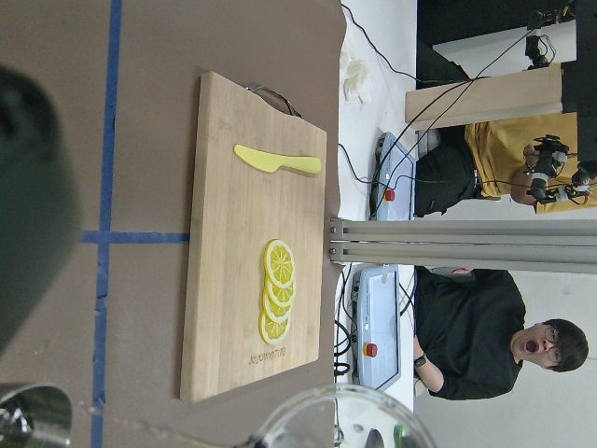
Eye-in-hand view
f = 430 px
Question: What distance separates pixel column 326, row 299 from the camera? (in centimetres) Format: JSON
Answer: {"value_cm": 65.4}

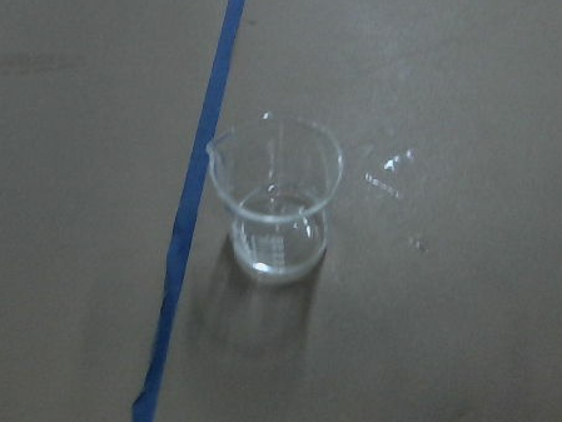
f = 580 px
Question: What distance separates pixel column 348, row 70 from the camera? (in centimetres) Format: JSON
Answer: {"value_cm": 31.4}

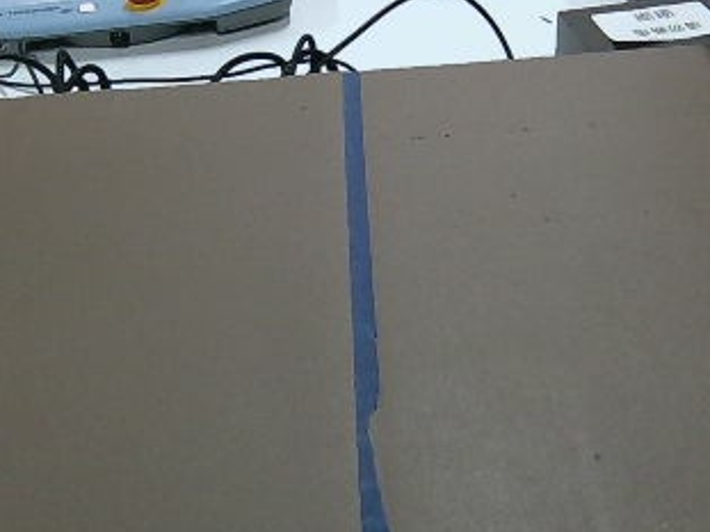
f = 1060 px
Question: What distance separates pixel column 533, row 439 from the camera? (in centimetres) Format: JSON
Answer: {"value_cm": 39.3}

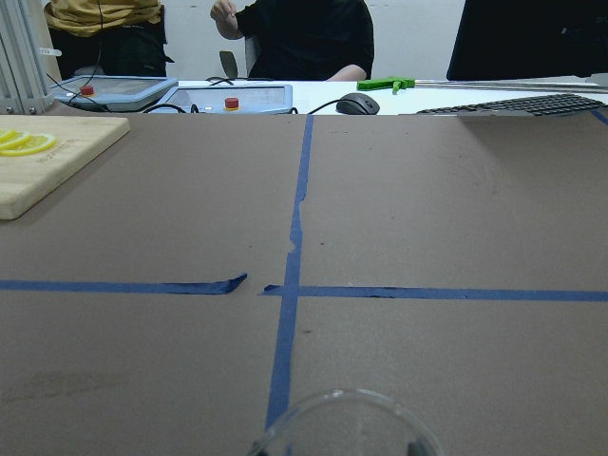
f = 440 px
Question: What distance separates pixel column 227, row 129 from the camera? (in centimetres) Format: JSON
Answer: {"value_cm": 57.6}

